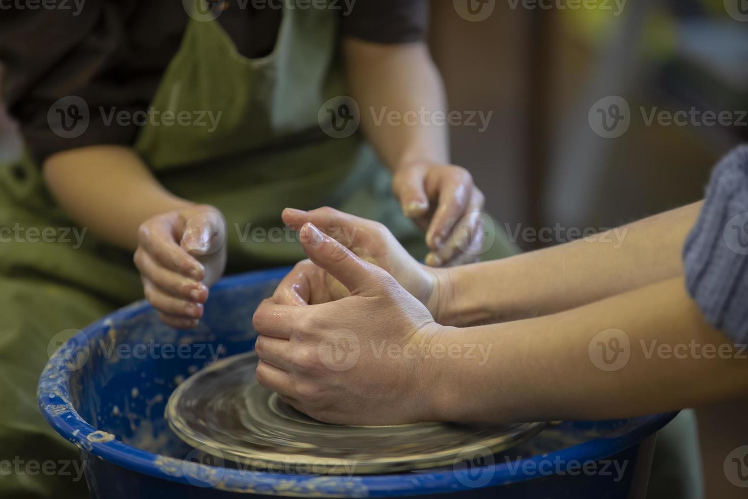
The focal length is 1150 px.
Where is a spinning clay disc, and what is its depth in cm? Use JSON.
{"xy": [310, 441], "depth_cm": 89.3}
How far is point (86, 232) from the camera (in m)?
1.193
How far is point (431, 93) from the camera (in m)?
1.293
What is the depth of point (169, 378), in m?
1.102
